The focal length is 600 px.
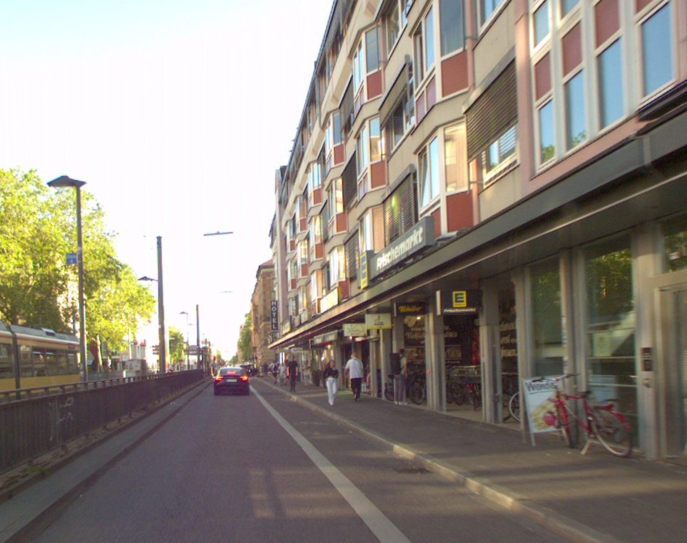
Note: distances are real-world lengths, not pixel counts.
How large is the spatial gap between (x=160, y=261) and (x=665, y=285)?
18.3m

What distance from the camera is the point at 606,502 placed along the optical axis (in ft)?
21.0

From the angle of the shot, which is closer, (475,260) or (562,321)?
(562,321)

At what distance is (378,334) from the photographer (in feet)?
73.1

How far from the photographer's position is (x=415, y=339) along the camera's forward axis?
71.8 ft

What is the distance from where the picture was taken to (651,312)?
28.0ft

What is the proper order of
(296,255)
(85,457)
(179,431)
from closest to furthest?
(85,457) < (179,431) < (296,255)

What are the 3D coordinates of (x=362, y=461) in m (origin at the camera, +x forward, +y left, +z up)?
(9.53, -0.26, -2.98)

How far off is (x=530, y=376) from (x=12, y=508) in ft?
29.9

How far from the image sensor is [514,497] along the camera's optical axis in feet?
21.9

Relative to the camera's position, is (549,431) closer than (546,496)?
No

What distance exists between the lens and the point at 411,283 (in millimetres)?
14894

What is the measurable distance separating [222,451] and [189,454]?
0.70m

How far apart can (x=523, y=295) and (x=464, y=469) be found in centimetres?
397

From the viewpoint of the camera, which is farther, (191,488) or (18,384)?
(18,384)

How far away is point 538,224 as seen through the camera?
9.33 metres

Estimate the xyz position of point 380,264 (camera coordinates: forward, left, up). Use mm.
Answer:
(17086, -841, 157)

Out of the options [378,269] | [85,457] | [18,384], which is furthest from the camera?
[18,384]

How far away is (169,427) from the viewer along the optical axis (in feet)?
47.8

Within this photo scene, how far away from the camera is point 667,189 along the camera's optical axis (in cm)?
694

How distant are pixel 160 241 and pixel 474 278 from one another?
14467 millimetres

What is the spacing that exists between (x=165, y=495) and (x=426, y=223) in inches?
332

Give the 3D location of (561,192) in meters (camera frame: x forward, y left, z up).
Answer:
(8.33, -2.54, 0.89)
